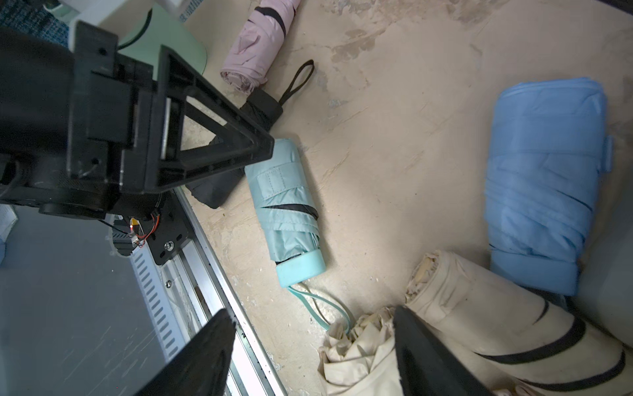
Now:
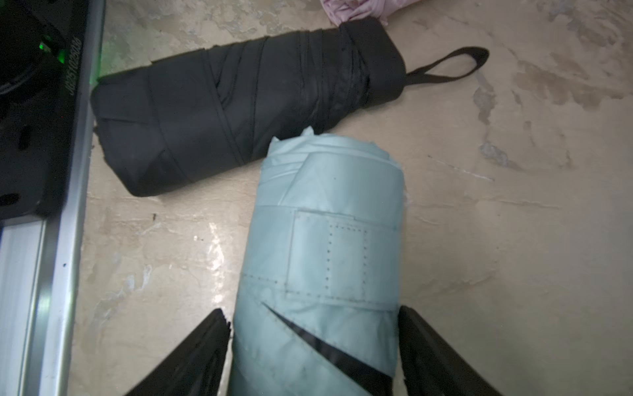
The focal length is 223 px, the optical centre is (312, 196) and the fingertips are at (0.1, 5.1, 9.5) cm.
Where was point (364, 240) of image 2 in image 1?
[279, 171]
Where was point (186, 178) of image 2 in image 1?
[226, 192]
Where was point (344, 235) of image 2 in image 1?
[273, 174]
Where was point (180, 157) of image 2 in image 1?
[219, 186]
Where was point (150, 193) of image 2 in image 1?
[217, 204]
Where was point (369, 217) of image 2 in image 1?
[279, 163]
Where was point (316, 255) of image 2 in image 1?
[267, 184]
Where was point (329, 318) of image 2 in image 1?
[279, 198]
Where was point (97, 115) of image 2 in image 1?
[190, 189]
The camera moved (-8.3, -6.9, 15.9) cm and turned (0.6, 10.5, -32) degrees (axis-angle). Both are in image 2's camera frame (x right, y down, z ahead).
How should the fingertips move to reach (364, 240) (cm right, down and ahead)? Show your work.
Same point in image 1: (279, 171)
Lens distortion: small
Corrected for the turn = (279, 171) rotated by (-0.6, -10.5, 32) degrees = (257, 147)
Parallax in x = 257 - 364 = -107 px
Pixels from centre = 257 - 312 = -55 px
Depth = (focal length * move right - pixels from centre * move ahead) / parallax = (223 * (-8.3) - (-55) * 15.9) / (-107) = (-1850.9 - (-874.5)) / (-107) = -976.4 / (-107) = 9.1 cm
Right of the camera = (x - centre x) * depth / focal length = (364 - 312) * 9.1 / 223 = 2.1 cm
Down from the camera = (y - centre y) * depth / focal length = (240 - 196) * 9.1 / 223 = 1.8 cm
Offset = (right, down, depth) - fingertips = (2.1, 1.8, 9.1) - (0.1, 5.1, 9.5) = (2.0, -3.3, -0.4) cm
Would closing now pinch that exact spot? no
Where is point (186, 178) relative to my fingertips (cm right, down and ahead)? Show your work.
Same point in image 1: (226, 192)
Lens distortion: small
Corrected for the turn = (226, 192) rotated by (-0.6, -10.5, 32) degrees = (194, 133)
Parallax in y = 133 - 178 = -45 px
Pixels from centre = 133 - 196 = -63 px
Depth = (focal length * move down - pixels from centre * move ahead) / parallax = (223 * (-6.9) - (-63) * 15.9) / (-45) = (-1538.7 - (-1001.7)) / (-45) = -537 / (-45) = 11.9 cm
Right of the camera = (x - centre x) * depth / focal length = (186 - 312) * 11.9 / 223 = -6.7 cm
Down from the camera = (y - centre y) * depth / focal length = (178 - 196) * 11.9 / 223 = -1.0 cm
Offset = (right, down, depth) - fingertips = (-6.7, -1.0, 11.9) - (0.1, 5.1, 9.5) = (-6.8, -6.1, 2.4) cm
Would closing now pinch that exact spot? no
